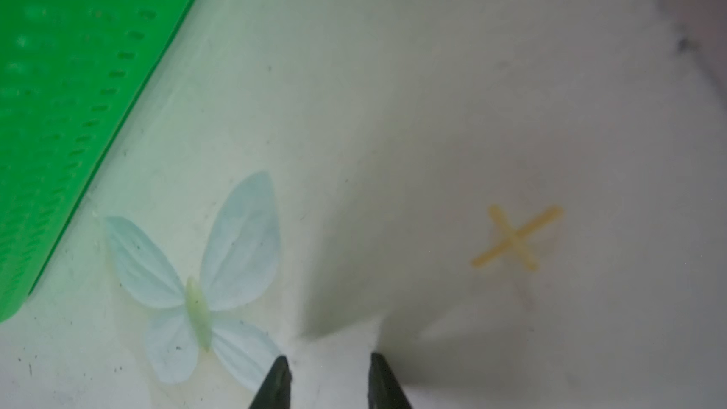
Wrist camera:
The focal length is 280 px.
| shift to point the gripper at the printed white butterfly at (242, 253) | left: 3.2 cm, up: 2.3 cm |
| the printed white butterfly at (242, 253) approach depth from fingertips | 2.9 cm |
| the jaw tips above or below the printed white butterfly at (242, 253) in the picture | below |
